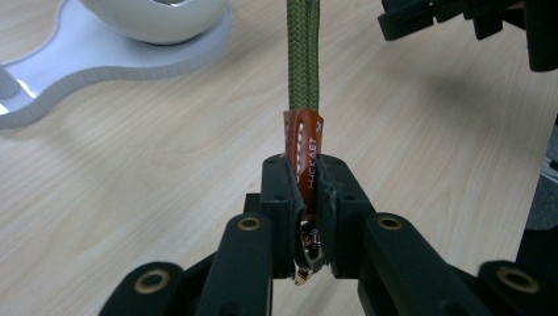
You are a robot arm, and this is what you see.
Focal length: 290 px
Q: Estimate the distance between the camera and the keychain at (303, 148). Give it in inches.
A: 4.1 in
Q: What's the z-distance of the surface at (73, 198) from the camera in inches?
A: 7.8 in
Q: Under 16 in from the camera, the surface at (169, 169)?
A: yes
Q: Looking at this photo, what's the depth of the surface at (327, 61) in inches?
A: 12.0 in
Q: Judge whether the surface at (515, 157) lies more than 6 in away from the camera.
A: yes
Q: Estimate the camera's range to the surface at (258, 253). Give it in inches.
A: 2.4 in
